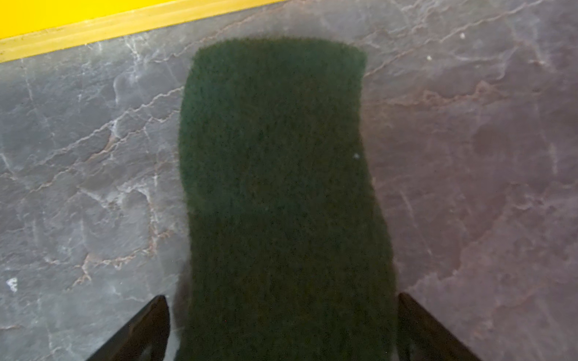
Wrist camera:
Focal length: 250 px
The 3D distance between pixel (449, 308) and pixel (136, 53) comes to 17.1 cm.
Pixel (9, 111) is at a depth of 11.1 cm.
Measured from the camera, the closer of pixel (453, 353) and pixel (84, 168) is pixel (453, 353).
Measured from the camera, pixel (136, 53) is 11.4 cm away.
